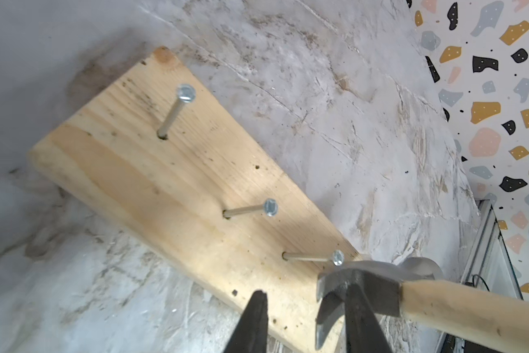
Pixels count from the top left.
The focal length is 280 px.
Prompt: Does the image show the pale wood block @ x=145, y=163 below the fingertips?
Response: no

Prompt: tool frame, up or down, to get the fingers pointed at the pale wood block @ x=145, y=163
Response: up

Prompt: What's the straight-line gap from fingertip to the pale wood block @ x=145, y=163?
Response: 3.6 inches

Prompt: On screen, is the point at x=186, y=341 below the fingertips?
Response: yes

